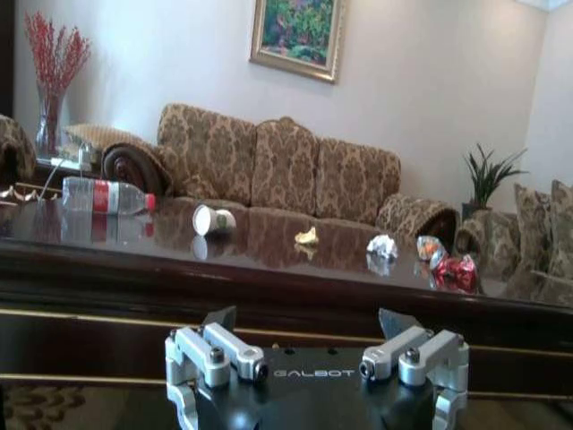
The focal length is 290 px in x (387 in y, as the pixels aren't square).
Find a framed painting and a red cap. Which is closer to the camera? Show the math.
Framed painting: at (297, 33), depth ≈ 260.9 cm
Red cap: at (149, 208), depth ≈ 81.4 cm
Depths: 81.4 < 260.9
Closer: red cap
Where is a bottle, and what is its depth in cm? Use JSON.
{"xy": [86, 194], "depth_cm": 72.0}
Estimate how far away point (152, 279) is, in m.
0.52
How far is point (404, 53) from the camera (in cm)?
280.0
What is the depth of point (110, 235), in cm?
58.7
